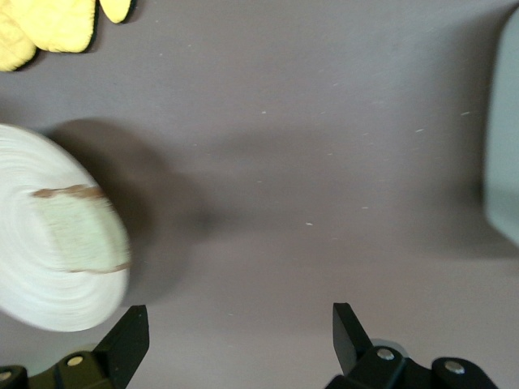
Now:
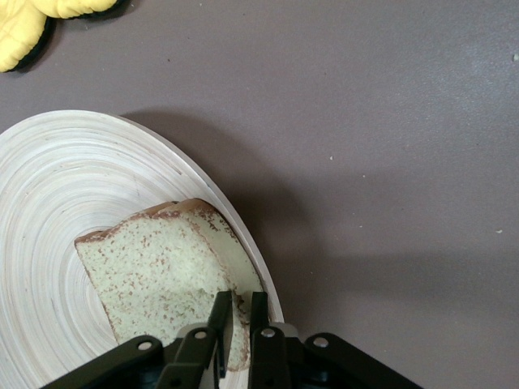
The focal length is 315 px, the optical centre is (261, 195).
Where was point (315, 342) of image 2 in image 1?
on the gripper
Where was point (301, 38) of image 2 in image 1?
[181, 85]
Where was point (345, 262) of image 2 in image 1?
[201, 191]
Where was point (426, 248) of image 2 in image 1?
[233, 186]
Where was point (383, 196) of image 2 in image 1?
[216, 162]
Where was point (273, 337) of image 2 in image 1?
on the gripper
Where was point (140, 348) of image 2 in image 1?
on the gripper
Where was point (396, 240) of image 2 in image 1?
[221, 182]
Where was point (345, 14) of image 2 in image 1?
[201, 79]
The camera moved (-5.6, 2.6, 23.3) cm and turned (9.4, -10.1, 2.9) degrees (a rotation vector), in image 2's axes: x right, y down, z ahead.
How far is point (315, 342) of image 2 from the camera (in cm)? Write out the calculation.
Match in image 1: it moves with the camera, so can't triangulate
Estimated depth ≈ 11.0 cm
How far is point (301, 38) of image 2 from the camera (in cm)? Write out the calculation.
Match in image 1: (181, 85)
Lens distortion: small
Without the rotation = (181, 85) rotated by (-9.4, 10.1, -2.9) degrees = (236, 145)
Disparity in y = 145 - 38 = 107 px
Pixels from centre = 145 - 195 = -50 px
Depth = (focal length × move down - pixels from centre × move ahead) / disparity = (315 × 2.6 - (-50) × 23.3) / 107 = (819 - (-1165)) / 107 = 1984 / 107 = 18.5 cm
